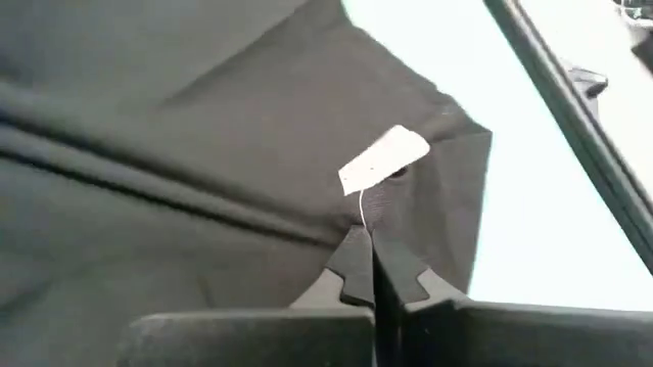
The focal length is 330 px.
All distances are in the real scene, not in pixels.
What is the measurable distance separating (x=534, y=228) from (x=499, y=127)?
79 millimetres

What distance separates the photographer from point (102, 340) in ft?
0.416

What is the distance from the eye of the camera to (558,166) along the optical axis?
25.1 cm

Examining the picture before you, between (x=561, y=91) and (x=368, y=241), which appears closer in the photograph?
(x=368, y=241)

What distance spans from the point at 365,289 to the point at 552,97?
0.283 meters

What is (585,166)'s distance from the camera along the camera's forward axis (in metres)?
0.252

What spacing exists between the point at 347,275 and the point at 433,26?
10.56 inches

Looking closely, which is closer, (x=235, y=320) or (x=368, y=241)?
(x=235, y=320)

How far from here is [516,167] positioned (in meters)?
0.238

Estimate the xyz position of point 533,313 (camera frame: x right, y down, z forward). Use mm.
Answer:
(22, 14, 35)

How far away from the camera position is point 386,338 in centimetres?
7.4

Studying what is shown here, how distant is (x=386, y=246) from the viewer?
0.087m

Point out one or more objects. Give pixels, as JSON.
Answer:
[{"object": "white tag", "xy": [381, 162]}]

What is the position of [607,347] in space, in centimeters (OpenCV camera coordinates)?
(3.0, 1.7, 3.4)

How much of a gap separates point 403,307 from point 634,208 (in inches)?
10.43

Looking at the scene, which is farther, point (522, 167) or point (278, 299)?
point (522, 167)

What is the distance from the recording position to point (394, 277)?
0.230 feet

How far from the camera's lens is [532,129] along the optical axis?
10.17 inches
